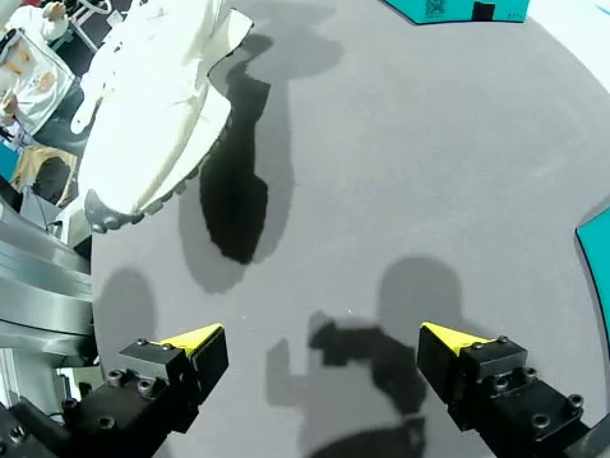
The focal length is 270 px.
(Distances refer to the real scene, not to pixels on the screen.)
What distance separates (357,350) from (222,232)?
0.584 feet

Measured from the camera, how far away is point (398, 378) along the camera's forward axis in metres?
0.192

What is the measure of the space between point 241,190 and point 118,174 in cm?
17.4

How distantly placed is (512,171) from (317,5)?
1.618ft

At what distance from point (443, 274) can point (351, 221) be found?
9.8 cm

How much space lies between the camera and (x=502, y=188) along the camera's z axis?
22.0cm

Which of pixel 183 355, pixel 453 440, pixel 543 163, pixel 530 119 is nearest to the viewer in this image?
pixel 183 355

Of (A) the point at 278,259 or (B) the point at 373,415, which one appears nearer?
(B) the point at 373,415

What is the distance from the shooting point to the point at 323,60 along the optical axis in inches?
13.39

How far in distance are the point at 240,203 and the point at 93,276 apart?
0.892ft

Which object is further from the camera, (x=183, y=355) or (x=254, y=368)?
(x=254, y=368)

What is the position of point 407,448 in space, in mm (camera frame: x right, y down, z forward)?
(86, 192, 165)

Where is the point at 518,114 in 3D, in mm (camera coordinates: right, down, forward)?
(269, -149, 241)

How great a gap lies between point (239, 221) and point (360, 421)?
0.227 m

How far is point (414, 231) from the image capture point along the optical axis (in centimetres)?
23.1

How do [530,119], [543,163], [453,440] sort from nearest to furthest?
[453,440] < [543,163] < [530,119]

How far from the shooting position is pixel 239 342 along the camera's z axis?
23.4 centimetres

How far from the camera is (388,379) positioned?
193mm

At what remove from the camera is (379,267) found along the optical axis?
0.228 m

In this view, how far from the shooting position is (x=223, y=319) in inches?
9.66

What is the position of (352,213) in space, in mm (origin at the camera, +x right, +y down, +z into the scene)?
(45, -15, 251)

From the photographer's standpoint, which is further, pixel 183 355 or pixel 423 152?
pixel 423 152

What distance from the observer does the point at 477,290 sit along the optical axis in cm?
19.8
